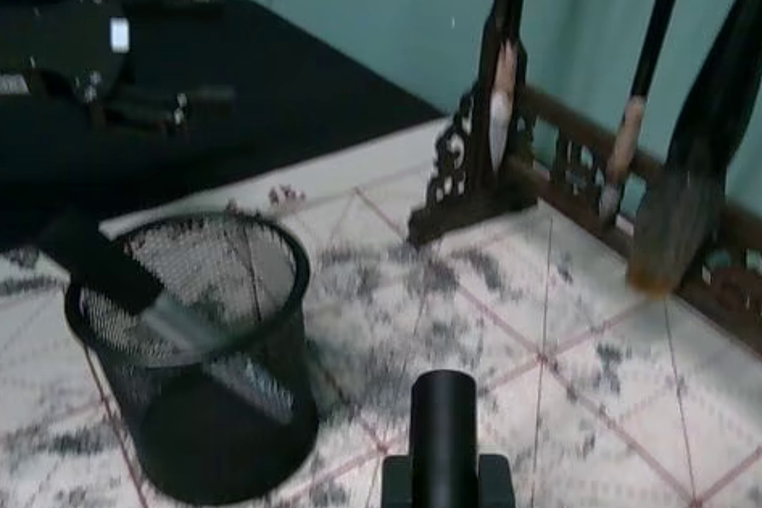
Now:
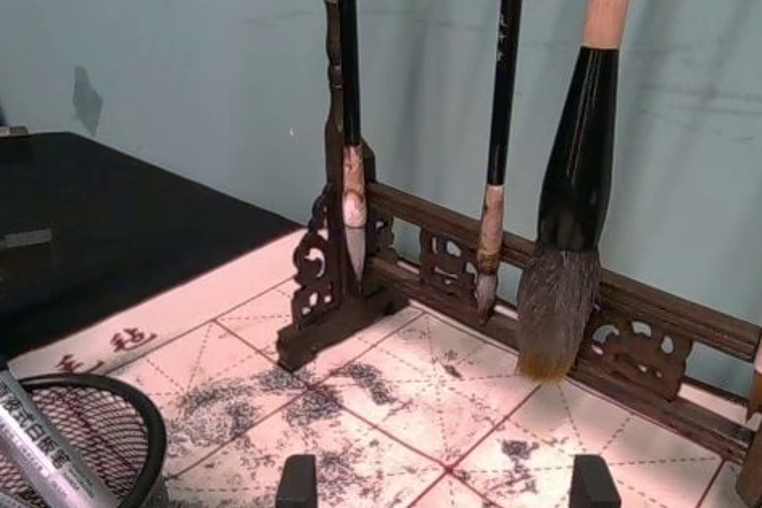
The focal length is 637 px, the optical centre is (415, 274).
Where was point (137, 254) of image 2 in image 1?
[297, 121]
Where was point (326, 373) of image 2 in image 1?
[448, 254]
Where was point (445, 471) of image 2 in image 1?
[539, 358]
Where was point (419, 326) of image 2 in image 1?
[542, 227]
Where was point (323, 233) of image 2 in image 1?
[466, 125]
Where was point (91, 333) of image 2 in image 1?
[252, 185]
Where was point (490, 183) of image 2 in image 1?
[633, 97]
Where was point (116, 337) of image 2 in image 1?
[273, 193]
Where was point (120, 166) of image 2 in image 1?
[290, 36]
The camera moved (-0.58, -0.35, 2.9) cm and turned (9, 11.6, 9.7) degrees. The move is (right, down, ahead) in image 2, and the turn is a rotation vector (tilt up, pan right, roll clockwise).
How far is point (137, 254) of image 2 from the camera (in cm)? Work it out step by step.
In image 1: (297, 121)
Lens distortion: small
Without the rotation = (297, 121) rotated by (-9, -11.6, -9.7) degrees = (144, 251)
Disparity in x = 144 - 137 = 7 px, too small to triangulate
Depth: about 50.5 cm
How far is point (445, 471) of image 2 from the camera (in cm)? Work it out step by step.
In image 1: (539, 358)
Lens distortion: small
Without the rotation = (539, 358) rotated by (-9, -11.6, -9.7) degrees = (432, 448)
Disparity in y = 448 - 471 = -23 px
Pixels from centre = 448 - 274 = 174 px
Depth = (focal length * move down - pixels from centre * move ahead) / disparity = (637 * (-0.35) - 174 * 2.9) / (-23) = (-222.95 - 504.6) / (-23) = -727.55 / (-23) = 31.6 cm
